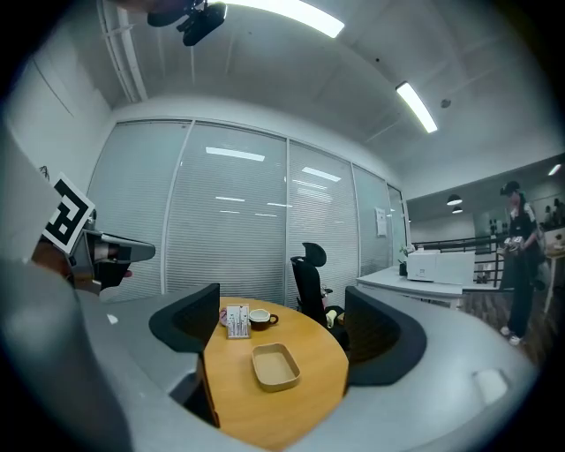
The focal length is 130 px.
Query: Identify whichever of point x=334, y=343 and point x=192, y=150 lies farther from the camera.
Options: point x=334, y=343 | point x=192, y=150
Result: point x=192, y=150
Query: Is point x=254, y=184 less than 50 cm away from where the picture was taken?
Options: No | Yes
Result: No
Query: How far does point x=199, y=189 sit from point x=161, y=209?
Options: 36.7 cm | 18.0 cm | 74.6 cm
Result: 36.7 cm
